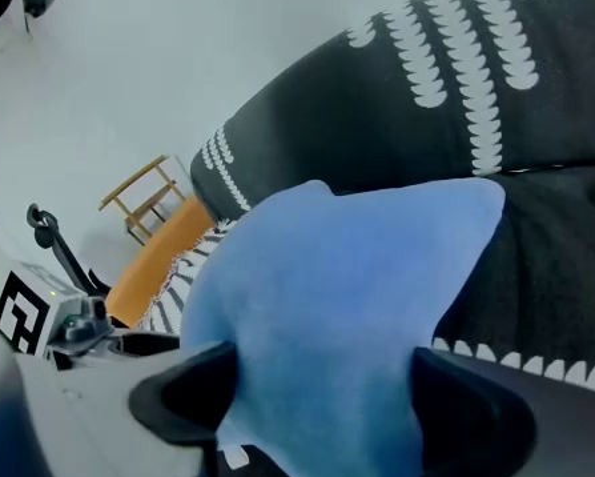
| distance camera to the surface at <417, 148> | 25 cm. |
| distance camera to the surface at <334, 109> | 29 cm. |
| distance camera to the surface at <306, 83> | 29 cm. |
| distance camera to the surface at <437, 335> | 13 cm. |
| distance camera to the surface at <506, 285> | 11 cm. |
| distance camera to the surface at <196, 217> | 75 cm. |
